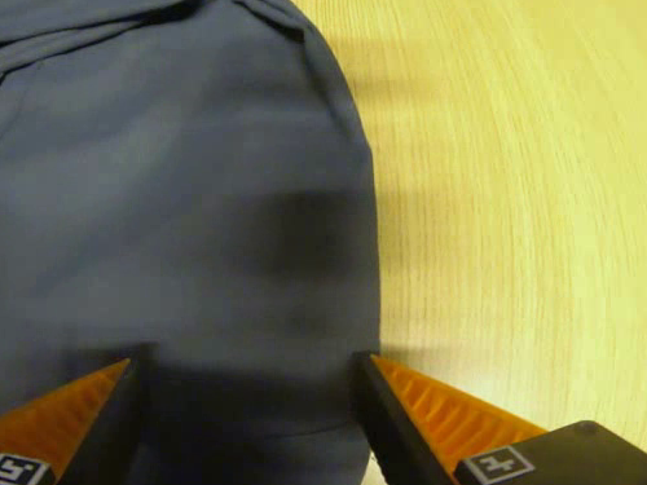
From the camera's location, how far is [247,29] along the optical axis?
0.211 metres

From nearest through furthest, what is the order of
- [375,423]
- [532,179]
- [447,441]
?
[447,441], [375,423], [532,179]

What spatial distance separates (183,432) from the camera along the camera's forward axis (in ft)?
0.476

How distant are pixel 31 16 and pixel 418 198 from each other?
0.304 m

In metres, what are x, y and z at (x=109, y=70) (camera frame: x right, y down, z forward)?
(-0.127, -0.117, 0.206)

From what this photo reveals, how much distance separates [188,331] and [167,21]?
0.215 meters

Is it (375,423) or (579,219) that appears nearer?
(375,423)

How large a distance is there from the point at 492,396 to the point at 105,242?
190 millimetres

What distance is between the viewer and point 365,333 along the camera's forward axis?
6.51 inches

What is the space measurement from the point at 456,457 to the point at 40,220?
20.3 centimetres

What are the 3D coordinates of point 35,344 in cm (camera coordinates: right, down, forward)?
(-12.7, 5.8, 15.1)

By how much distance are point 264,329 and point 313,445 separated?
0.058m

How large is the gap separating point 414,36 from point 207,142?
14.3 cm

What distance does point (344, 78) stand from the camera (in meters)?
0.196

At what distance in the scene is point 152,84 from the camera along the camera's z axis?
20.1 cm

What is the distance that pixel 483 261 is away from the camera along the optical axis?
177 millimetres

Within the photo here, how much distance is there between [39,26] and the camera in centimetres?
20.6

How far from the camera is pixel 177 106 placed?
196 millimetres

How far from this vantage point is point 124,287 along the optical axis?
164mm

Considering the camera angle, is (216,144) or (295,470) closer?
(295,470)

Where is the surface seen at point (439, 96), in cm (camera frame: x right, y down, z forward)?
(6.4, -8.5, 20.2)

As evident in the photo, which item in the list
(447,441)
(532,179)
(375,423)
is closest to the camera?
(447,441)

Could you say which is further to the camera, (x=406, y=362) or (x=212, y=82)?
(x=212, y=82)
